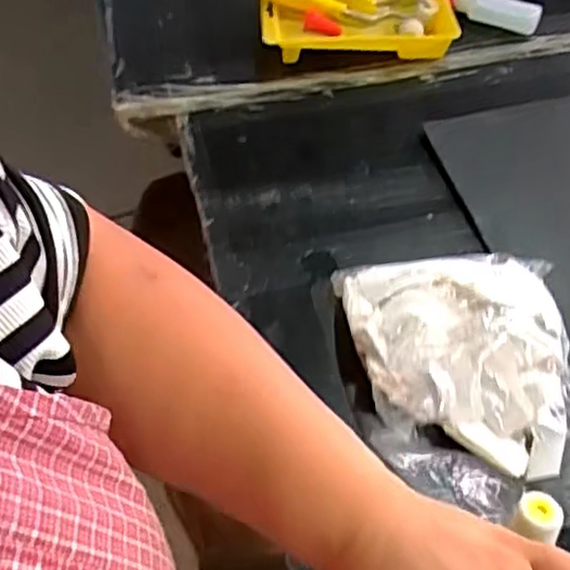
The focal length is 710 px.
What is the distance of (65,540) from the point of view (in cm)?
23.2

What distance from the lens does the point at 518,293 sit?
512mm

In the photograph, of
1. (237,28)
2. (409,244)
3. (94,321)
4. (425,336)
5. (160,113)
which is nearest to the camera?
(94,321)

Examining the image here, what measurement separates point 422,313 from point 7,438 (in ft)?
1.080

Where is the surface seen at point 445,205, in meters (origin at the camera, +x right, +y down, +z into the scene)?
(0.140, -0.069, 0.613)

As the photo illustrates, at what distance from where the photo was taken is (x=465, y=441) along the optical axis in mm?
484

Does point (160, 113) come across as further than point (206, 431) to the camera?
Yes

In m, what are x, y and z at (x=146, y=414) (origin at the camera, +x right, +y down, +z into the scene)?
(-0.069, 0.064, 0.364)

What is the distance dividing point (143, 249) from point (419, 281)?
0.735 feet

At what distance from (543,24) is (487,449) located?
484 mm

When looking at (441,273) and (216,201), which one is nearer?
(441,273)

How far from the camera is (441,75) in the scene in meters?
0.702

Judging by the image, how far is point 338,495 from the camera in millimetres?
350

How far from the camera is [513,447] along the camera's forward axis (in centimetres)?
48.6

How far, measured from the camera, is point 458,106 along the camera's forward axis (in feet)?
2.196

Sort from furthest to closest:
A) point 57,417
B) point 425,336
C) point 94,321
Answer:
point 425,336 > point 94,321 > point 57,417

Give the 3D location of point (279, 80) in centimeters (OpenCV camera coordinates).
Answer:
(-0.6, -19.8, 68.6)

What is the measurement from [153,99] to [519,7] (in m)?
0.403

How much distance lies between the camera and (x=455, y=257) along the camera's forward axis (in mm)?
547

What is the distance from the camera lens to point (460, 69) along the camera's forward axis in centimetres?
70.4

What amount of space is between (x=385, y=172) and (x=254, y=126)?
136 mm

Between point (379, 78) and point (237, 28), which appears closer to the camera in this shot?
point (379, 78)

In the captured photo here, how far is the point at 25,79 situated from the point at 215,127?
0.838m
